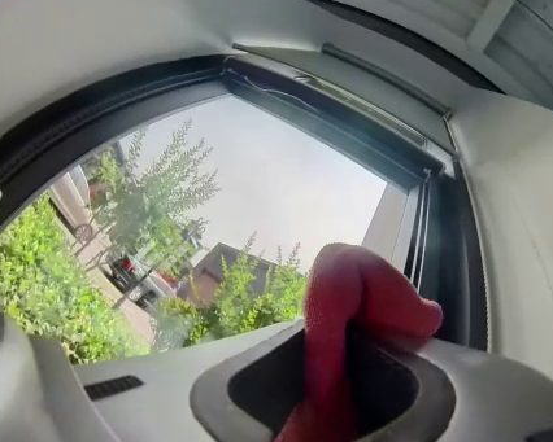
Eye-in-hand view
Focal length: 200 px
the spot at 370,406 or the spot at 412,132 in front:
the spot at 370,406
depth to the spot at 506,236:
6 inches
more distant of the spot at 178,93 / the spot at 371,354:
the spot at 178,93
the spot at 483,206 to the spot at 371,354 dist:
14 inches
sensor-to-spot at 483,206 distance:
8 inches
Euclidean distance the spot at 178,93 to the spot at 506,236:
29 inches
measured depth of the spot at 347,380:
3 inches
